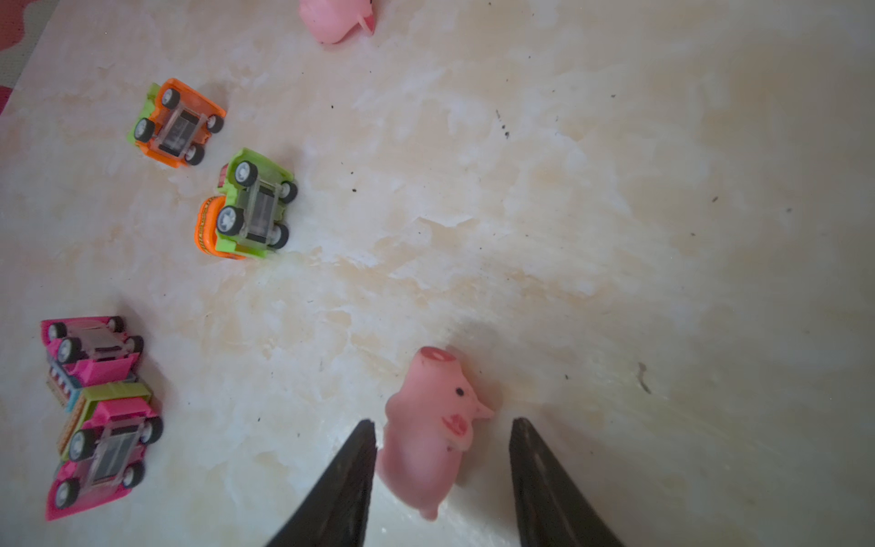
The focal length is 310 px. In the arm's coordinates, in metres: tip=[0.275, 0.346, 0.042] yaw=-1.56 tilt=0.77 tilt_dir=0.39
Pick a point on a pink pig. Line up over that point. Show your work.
Pink pig: pixel (426, 440)
Spot straight below the gripper: (437, 434)
Gap right in the picture ≈ -0.003 m
Gap up in the picture ≈ -0.001 m
Picture right, in the arm's axes = (cos(yaw), sin(yaw)) = (cos(-1.56), sin(-1.56)) = (0.011, -1.000)
Picture up, in the arm's axes = (-sin(yaw), cos(yaw)) = (1.000, 0.011)
Move = gap right * picture right + gap up * picture up = -0.003 * (0.011, -1.000) + (-0.001) * (1.000, 0.011) = (-0.001, 0.003) m
New position = tip + move = (0.275, 0.346) + (-0.001, 0.003) = (0.274, 0.349) m
Distance to move = sqrt((-0.001)^2 + 0.003^2) = 0.003 m
Lined up already (within 0.02 m)? 0.003 < 0.02, so yes
